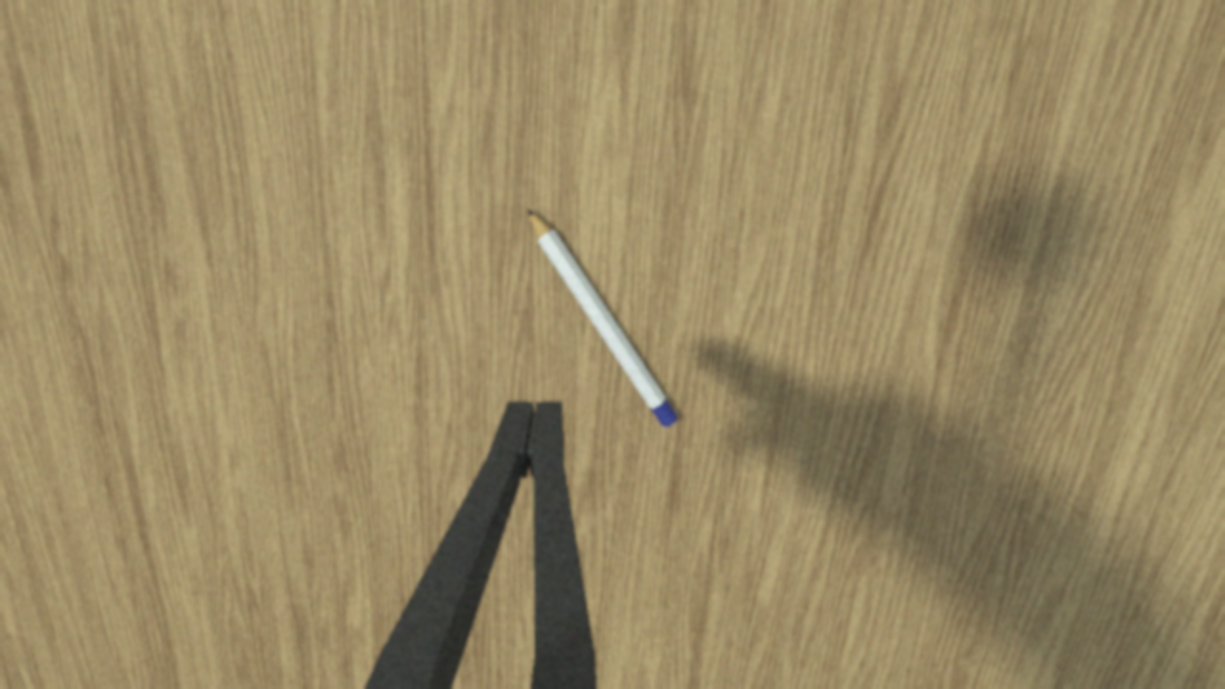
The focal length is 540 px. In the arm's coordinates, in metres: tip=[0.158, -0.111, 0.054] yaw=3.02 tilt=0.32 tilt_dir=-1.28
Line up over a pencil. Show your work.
Pencil: pixel (603, 322)
Where the gripper would land: (595, 325)
Error right in the picture ≈ 0.005 m
Error up in the picture ≈ 0.003 m
Picture right, in the arm's axes = (cos(yaw), sin(yaw)) = (cos(3.02), sin(3.02)) = (-0.993, 0.121)
Picture up, in the arm's axes = (-sin(yaw), cos(yaw)) = (-0.121, -0.993)
Move = error right × picture right + error up × picture up = 0.005 × (-0.993, 0.121) + 0.003 × (-0.121, -0.993) = (-0.005, -0.002) m
Goal = tip + move = (0.158, -0.111) + (-0.005, -0.002) = (0.153, -0.113) m
Length of the move = √((-0.005)² + (-0.002)²) = 0.005 m
Lined up before the move (within 0.02 m)? 0.005 < 0.02, so yes
